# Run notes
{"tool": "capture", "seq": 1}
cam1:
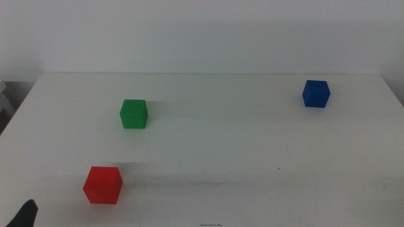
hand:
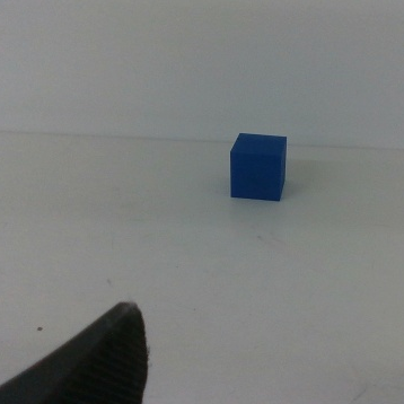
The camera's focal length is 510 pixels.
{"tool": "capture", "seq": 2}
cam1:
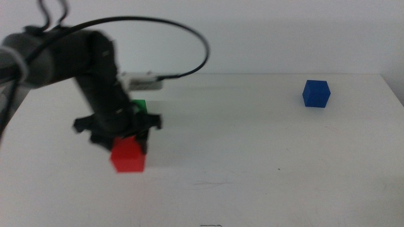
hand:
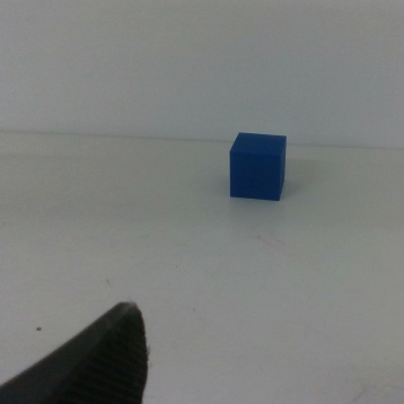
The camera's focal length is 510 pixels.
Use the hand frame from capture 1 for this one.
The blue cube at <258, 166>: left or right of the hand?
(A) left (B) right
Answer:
A
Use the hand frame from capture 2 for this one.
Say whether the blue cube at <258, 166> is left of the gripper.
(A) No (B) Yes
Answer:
B
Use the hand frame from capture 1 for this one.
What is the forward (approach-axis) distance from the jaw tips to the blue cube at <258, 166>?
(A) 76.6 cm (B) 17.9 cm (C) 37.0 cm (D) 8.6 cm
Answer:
C
